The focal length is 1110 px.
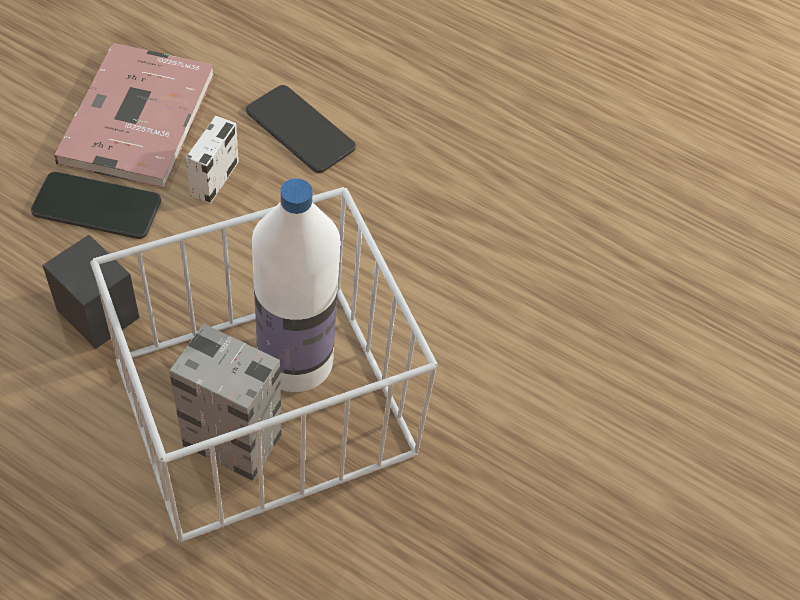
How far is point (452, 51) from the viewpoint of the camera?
160.0 cm

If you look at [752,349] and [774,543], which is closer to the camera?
[774,543]

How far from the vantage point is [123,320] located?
1.286 m

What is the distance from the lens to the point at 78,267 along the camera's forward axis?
123.2 cm

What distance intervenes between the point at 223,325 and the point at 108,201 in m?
0.237

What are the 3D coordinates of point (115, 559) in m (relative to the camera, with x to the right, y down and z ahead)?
(-0.294, 0.269, 1.147)

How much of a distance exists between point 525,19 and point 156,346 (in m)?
0.761

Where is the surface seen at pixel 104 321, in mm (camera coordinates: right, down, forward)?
(-335, 24, 1257)

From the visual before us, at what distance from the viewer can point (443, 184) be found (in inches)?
57.53

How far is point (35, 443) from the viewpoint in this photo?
1211 mm

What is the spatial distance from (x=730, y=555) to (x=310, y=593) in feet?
1.498

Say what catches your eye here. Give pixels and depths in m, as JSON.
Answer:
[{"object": "phone", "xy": [301, 128], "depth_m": 1.484}]

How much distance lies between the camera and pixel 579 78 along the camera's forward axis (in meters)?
1.591

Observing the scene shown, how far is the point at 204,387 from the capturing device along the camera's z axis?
1.078m

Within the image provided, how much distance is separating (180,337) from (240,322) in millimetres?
72

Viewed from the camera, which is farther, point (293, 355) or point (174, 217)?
point (174, 217)

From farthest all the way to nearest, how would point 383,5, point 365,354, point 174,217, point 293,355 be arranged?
point 383,5 → point 174,217 → point 365,354 → point 293,355

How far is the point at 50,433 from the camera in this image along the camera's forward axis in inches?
48.00
